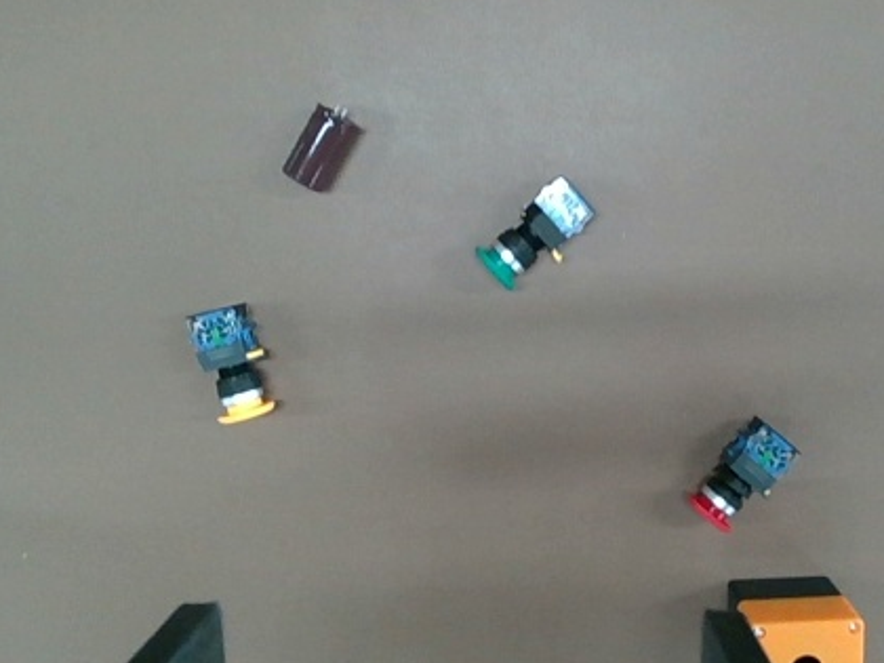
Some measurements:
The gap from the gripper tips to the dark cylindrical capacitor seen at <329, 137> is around forty-two centimetres.
